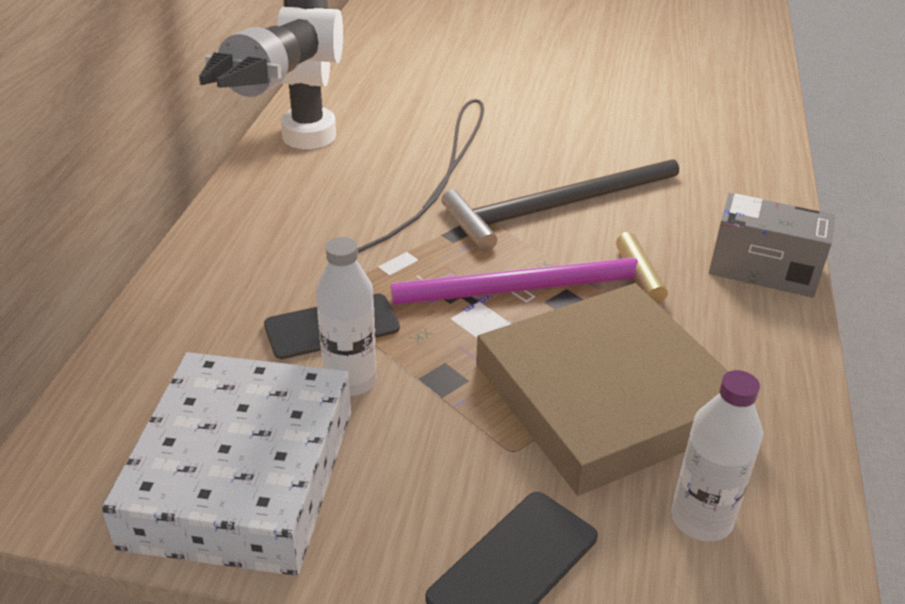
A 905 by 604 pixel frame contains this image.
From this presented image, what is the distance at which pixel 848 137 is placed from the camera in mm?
2732

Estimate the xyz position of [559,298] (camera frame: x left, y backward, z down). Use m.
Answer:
(-0.126, -1.118, -0.004)

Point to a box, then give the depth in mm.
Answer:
(601, 384), 944 mm

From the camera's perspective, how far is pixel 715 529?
2.769 ft

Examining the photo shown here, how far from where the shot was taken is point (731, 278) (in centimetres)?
115.4

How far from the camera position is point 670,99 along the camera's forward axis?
4.978 feet

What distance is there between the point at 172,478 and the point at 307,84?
2.221 ft

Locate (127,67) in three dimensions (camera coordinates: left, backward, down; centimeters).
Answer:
(40.1, -117.7, -29.0)

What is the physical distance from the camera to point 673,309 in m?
1.109

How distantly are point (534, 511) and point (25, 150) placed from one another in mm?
643

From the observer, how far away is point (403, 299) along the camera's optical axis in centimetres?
109.0

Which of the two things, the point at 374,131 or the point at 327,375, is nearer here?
the point at 327,375

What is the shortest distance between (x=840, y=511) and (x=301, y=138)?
2.820 ft

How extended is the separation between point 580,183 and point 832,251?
4.169ft

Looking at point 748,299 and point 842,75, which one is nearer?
point 748,299

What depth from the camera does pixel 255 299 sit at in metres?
1.108

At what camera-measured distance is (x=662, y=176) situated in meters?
1.310

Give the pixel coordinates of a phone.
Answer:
(518, 557)
